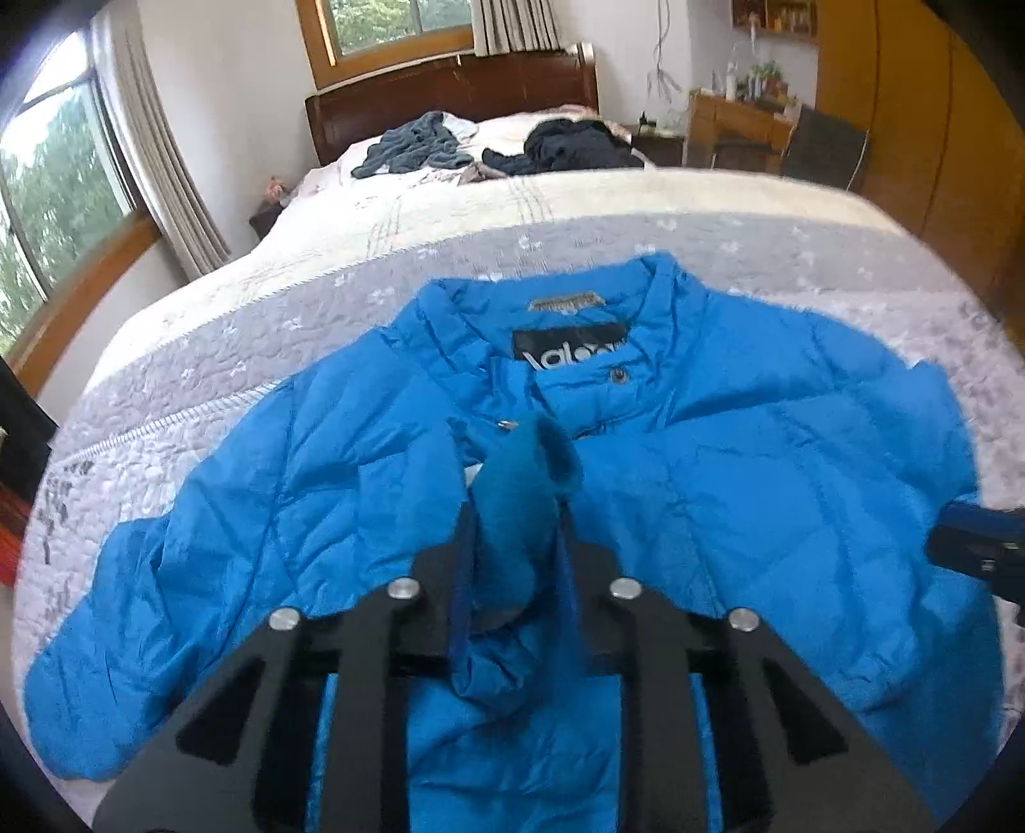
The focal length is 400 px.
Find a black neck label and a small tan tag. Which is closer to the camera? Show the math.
Black neck label: pixel (569, 350), depth ~ 21.6 cm
Small tan tag: pixel (567, 302), depth ~ 24.2 cm
Comparison: 21.6 < 24.2
Closer: black neck label
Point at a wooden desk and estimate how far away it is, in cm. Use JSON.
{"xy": [737, 122], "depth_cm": 154.6}
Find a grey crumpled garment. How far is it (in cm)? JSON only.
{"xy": [417, 145], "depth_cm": 159.9}
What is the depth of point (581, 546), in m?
0.10
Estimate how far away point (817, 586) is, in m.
0.12
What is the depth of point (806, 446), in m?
0.16
